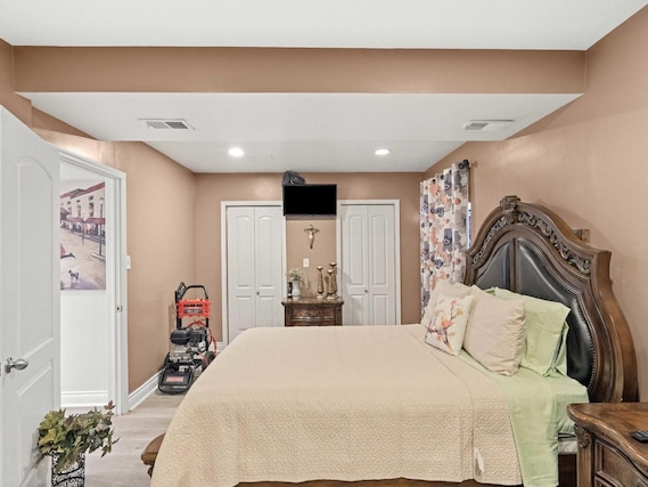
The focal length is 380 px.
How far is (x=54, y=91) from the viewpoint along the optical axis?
84.5 inches

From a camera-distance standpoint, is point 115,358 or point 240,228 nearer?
point 115,358

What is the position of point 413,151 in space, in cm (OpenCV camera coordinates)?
(99, -102, 416)

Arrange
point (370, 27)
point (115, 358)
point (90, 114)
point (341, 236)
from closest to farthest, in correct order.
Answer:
point (370, 27) → point (90, 114) → point (115, 358) → point (341, 236)

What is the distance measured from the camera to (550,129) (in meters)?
2.46

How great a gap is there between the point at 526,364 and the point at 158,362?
361 cm

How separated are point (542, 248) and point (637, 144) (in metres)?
0.71

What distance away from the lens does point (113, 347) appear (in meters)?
3.34

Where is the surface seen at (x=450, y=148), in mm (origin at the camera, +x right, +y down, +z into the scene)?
(1372, -1023, 4078)

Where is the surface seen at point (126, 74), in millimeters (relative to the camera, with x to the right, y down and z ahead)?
(-1100, -943, 2139)

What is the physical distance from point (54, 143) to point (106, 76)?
0.78 metres

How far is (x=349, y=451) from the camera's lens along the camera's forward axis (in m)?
1.80

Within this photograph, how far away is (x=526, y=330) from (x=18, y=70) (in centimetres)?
316

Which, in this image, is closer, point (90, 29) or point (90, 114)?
point (90, 29)

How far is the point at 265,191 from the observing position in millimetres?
5359

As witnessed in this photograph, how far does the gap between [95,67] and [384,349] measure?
241 centimetres

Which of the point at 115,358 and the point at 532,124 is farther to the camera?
the point at 115,358

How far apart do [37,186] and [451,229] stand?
10.7 feet

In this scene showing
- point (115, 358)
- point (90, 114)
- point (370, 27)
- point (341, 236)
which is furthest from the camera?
point (341, 236)

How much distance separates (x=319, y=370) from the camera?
2.11 meters

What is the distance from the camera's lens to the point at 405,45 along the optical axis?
213 centimetres

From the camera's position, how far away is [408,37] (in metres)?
2.04

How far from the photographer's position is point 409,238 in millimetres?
5378
